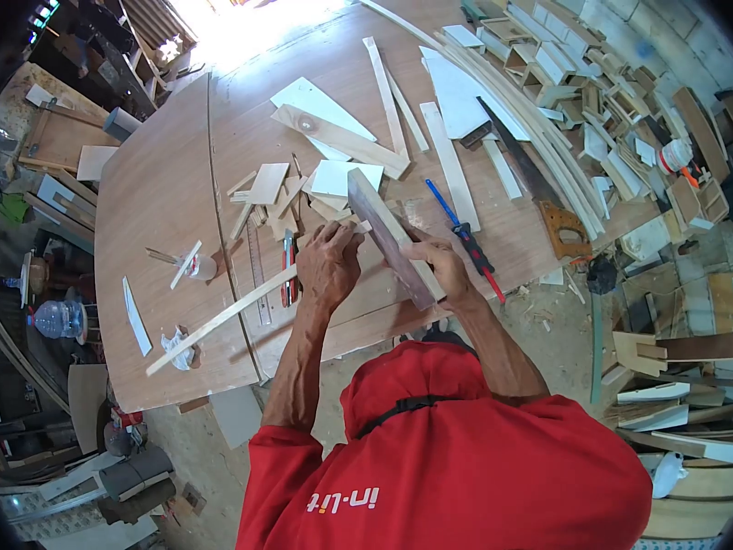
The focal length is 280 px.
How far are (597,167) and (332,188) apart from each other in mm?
705

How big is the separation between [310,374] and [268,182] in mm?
504

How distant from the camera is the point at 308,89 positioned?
0.684m

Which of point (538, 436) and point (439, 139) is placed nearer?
point (538, 436)

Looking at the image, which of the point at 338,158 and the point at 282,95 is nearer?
the point at 338,158

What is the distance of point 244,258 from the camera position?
65.9cm

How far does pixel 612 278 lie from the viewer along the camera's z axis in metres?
1.136

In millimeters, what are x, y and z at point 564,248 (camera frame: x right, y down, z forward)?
(435, -62, 510)

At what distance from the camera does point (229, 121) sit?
74.7 cm

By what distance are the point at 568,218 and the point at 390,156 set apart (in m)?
0.443

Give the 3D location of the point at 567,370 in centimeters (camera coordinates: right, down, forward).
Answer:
(108.1, 50.4, 116.5)

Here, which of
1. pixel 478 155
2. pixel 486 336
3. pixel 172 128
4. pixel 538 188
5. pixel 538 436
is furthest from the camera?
pixel 172 128

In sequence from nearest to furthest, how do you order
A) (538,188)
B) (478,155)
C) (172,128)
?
(538,188), (478,155), (172,128)

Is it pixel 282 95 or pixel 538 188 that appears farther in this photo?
pixel 282 95

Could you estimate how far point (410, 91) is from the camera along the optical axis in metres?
0.643

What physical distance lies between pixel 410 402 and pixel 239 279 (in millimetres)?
503

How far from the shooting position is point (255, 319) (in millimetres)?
628

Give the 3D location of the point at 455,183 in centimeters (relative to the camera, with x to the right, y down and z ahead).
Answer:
(19.9, -20.7, 58.9)

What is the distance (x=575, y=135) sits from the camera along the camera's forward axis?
1.821ft

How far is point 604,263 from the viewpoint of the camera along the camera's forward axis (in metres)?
1.128

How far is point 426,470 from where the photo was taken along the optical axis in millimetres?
201

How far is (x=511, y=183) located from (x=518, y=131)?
151 millimetres

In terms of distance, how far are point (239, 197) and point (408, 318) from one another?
1.705ft
